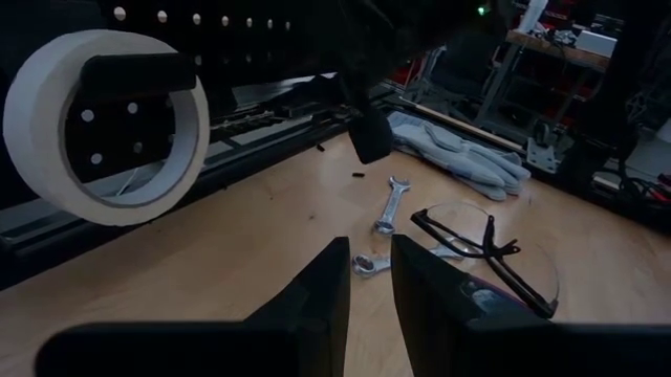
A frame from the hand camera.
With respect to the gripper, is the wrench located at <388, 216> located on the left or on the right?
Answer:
right
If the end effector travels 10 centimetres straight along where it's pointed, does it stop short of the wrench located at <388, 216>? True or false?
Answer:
true
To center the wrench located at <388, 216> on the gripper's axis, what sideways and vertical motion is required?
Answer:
4.4 centimetres right and 9.8 centimetres down
